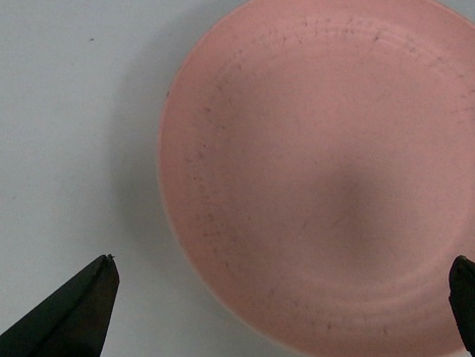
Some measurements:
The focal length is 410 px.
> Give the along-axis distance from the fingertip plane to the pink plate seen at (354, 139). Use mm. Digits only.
151
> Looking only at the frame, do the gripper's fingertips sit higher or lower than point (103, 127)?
Lower.
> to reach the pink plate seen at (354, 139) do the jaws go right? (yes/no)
Yes.
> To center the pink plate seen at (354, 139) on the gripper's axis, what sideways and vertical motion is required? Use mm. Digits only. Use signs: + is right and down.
(64, 38)
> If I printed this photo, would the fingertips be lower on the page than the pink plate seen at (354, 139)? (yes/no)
Yes.
